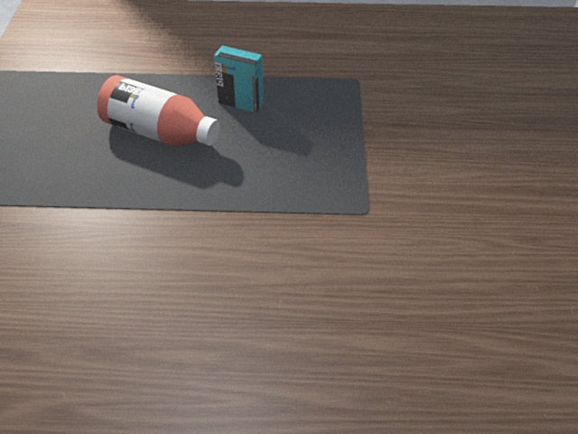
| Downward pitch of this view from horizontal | 48° |
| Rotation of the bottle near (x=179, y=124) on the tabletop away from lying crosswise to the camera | 26° |
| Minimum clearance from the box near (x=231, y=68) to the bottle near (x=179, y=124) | 0.05 m |
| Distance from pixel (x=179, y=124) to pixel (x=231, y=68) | 0.10 m |
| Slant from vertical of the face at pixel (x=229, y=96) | 0° |
